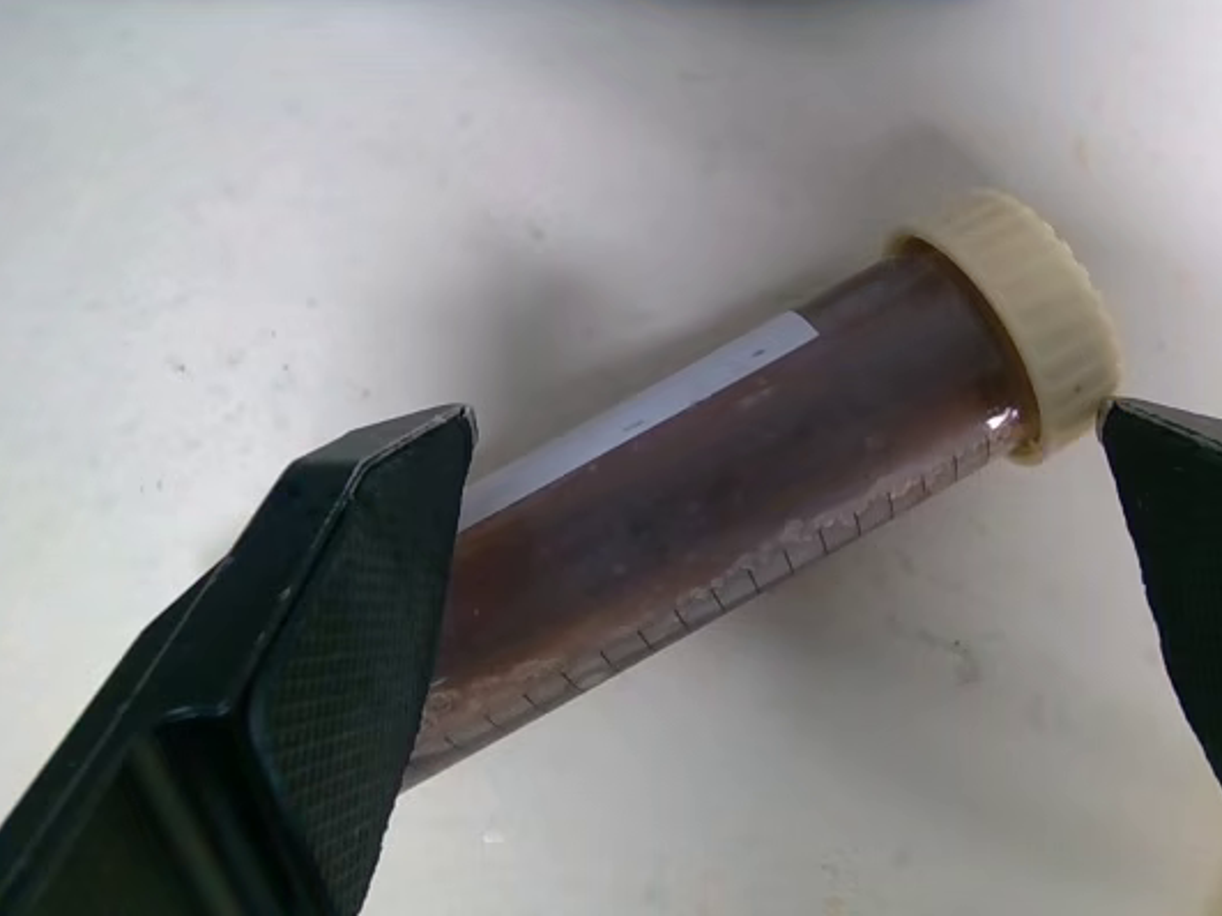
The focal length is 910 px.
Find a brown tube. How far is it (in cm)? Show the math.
Position in the image: (898, 387)
Edges: (670, 418), (763, 590)
Size in the image = sqrt((763 - 670)^2 + (590 - 418)^2) = 196 px
Real size ≈ 2.3 cm
Depth = focal length * real size / size in the image = 910 * 2.3 / 196 = 10.7 cm
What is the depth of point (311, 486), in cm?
7.2
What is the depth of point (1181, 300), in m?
0.13
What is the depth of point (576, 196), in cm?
12.5
